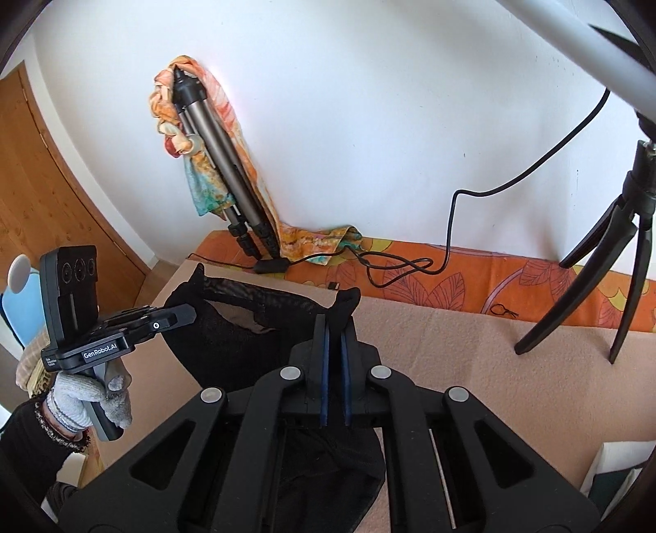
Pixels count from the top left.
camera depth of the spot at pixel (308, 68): 7.7in
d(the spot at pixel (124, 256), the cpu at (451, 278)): not in the image
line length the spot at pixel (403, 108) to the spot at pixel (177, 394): 17.9in
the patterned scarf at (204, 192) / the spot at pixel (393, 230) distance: 10.4in
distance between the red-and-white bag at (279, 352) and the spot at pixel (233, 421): red-and-white bag not visible
